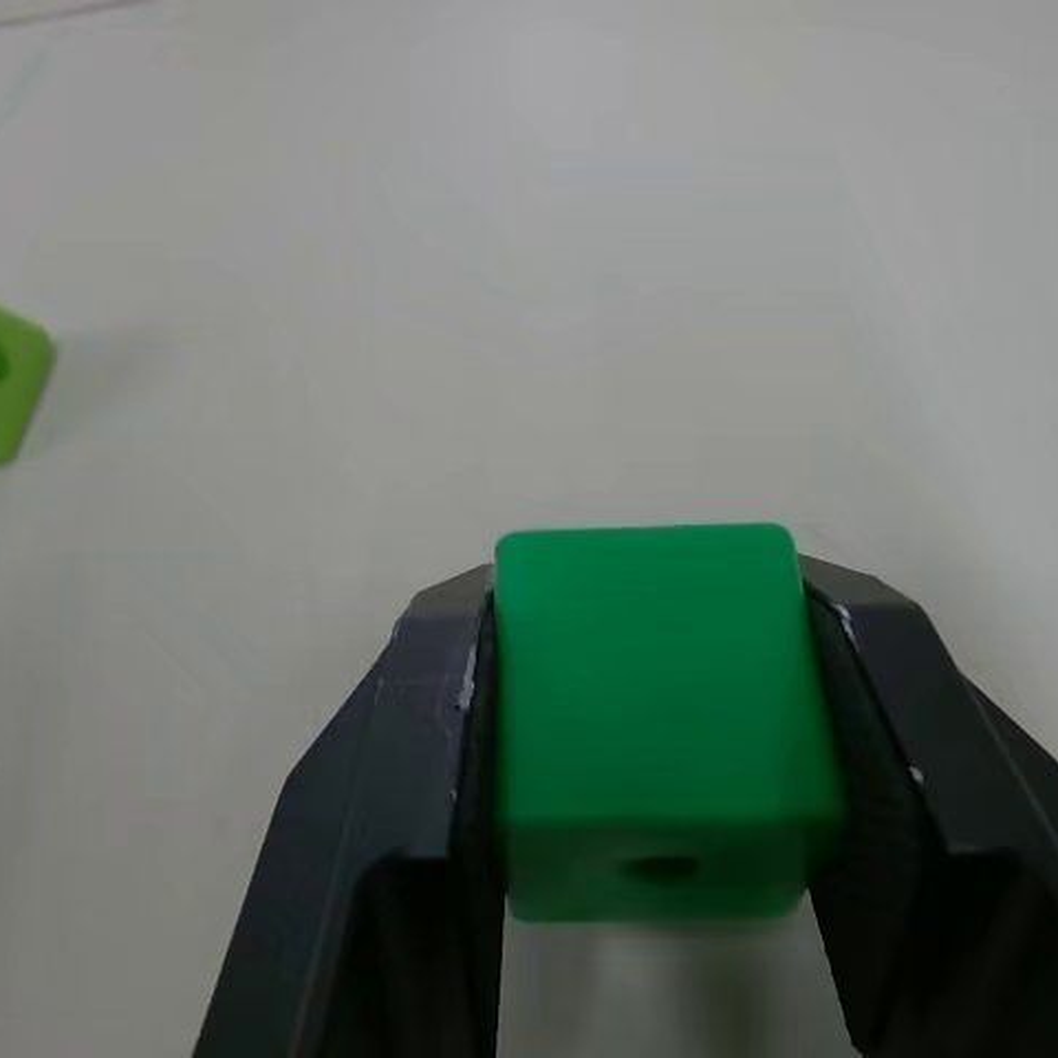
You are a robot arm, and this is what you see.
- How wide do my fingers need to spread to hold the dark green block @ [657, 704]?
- 2.7cm
